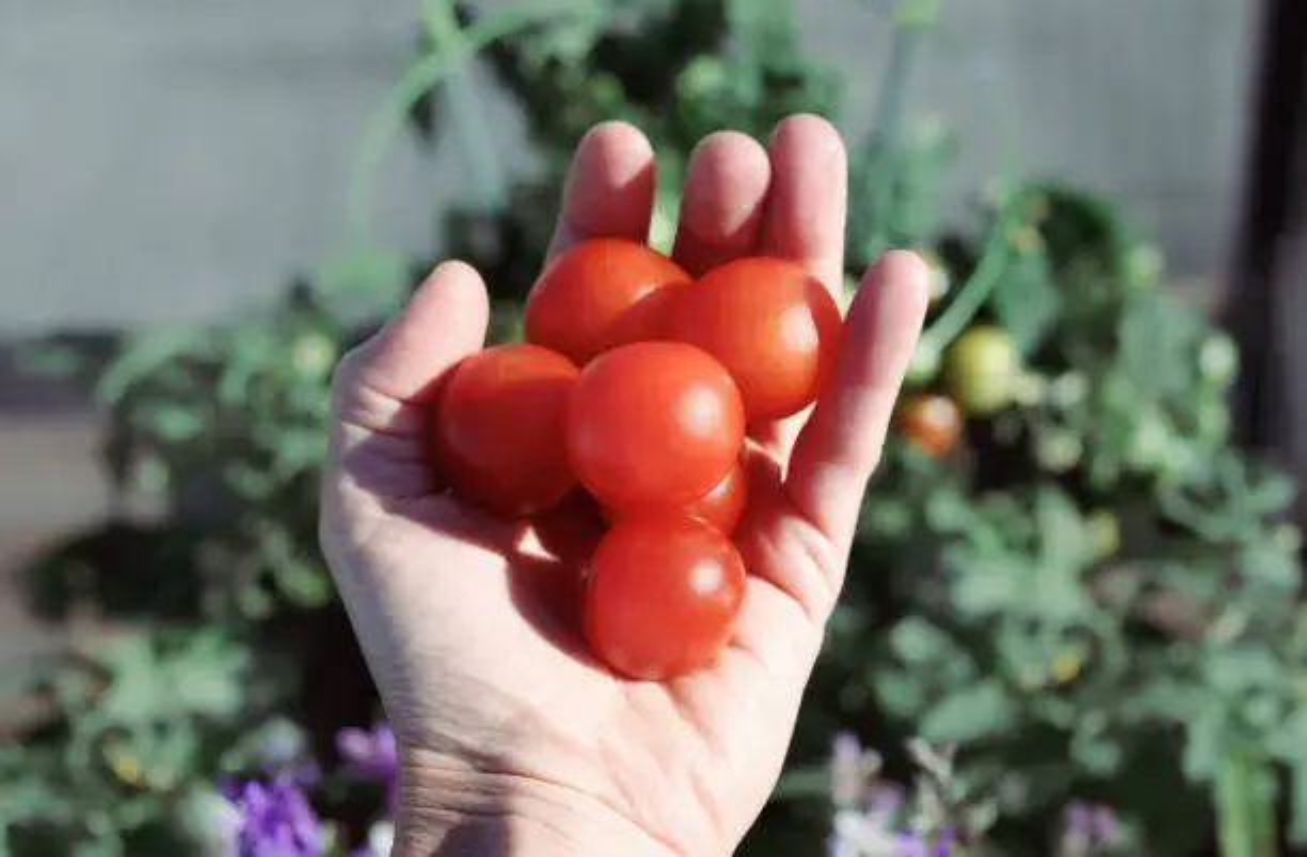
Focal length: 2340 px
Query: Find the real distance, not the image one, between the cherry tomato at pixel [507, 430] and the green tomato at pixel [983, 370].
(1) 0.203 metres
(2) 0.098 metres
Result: (1)
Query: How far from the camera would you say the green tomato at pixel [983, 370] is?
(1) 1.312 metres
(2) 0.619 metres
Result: (2)
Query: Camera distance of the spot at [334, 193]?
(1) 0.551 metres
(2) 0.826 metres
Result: (2)
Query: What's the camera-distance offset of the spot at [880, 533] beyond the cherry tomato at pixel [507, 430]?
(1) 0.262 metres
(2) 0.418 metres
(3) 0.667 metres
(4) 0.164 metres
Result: (4)
